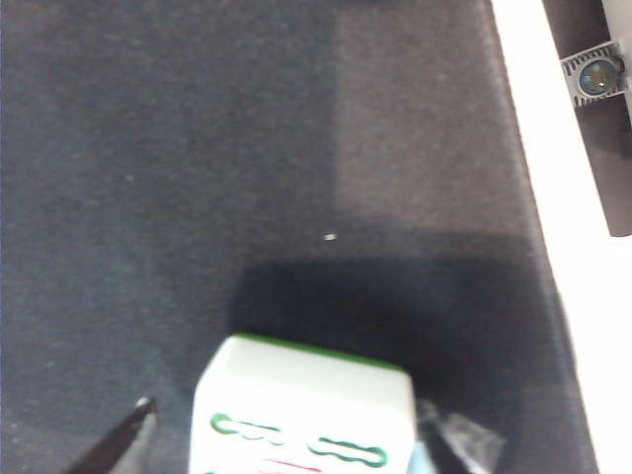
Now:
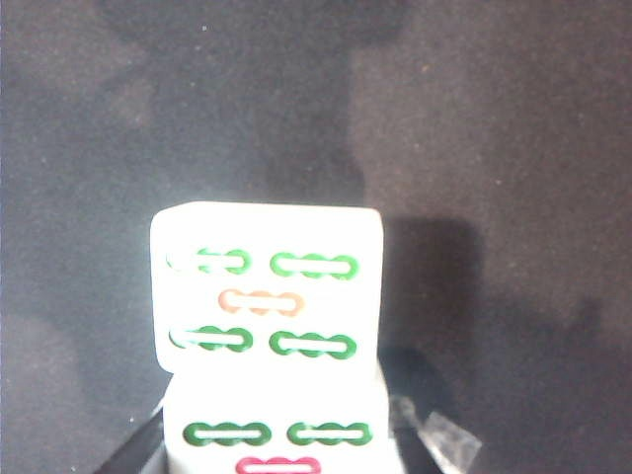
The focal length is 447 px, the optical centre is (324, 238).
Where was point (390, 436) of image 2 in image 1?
on the gripper
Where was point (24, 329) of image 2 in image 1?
out of view
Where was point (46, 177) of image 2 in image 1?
out of view
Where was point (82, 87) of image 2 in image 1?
out of view
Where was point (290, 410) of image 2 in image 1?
out of view
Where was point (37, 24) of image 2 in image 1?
out of view
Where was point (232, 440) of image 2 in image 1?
out of view
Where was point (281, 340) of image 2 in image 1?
out of view
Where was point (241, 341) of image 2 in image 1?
out of view
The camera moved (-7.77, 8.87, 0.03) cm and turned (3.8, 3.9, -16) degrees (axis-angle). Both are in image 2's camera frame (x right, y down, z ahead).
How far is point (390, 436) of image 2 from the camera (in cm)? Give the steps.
Match in image 1: it moves with the camera, so can't triangulate
Depth by eye ≈ 8.5 cm
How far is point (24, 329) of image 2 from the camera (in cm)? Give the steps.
Match in image 1: out of view, so can't triangulate
Depth by eye ≈ 14.2 cm
